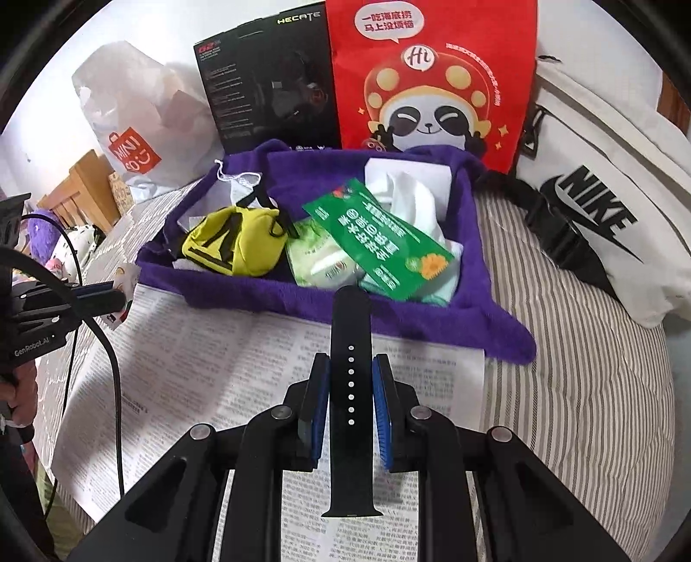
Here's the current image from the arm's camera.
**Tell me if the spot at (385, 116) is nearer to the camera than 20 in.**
Yes

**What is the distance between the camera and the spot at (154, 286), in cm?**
Depth: 23.1 cm.

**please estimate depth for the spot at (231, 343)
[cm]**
Estimated at 19.4 cm.

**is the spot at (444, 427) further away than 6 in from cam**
No

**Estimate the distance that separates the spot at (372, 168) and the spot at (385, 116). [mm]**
105 mm or so.

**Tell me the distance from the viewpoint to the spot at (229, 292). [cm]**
It's about 19.3 cm away.

